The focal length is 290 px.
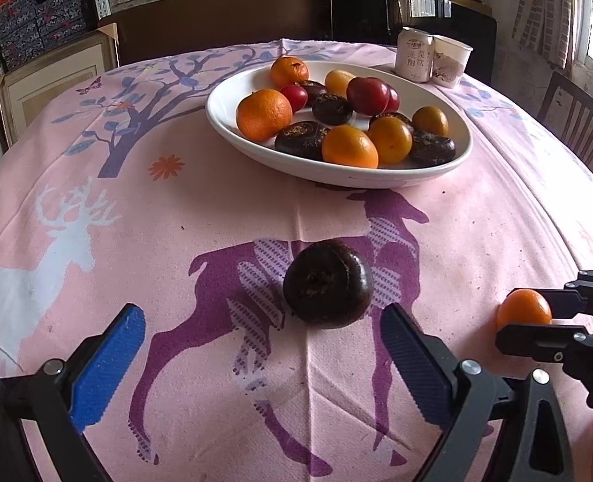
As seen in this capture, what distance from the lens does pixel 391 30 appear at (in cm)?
199.0

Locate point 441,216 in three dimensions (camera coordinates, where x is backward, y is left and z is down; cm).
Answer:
(-19.9, -11.1, -1.7)

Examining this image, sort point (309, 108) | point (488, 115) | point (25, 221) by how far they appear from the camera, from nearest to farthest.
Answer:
point (25, 221) → point (309, 108) → point (488, 115)

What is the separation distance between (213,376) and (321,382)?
0.166ft

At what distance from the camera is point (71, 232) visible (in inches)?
6.67

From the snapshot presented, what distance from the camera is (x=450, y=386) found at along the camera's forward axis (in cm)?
6.6

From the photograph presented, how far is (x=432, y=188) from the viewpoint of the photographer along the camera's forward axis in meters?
0.222

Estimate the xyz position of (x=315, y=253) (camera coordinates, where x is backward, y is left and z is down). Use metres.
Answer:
(-0.134, -0.009, 0.006)

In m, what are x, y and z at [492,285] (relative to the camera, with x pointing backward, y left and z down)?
(-0.160, -0.133, 0.031)

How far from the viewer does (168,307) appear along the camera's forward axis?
14.4 centimetres

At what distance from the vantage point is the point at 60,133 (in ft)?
0.873

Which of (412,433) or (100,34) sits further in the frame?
(100,34)

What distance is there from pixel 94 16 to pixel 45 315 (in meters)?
1.301

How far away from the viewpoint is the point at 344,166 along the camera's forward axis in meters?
0.167

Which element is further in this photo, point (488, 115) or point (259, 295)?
point (488, 115)

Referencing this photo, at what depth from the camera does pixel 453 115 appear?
252mm

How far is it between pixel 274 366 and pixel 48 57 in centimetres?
136.4

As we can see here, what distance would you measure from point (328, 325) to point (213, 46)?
46.17 inches

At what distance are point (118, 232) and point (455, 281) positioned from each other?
0.229 m

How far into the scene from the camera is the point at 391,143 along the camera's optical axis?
199 millimetres

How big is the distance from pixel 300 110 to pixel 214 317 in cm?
22.8

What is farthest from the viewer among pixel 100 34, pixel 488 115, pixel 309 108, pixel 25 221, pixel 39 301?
pixel 100 34

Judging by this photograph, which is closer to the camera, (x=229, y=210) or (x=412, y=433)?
(x=412, y=433)
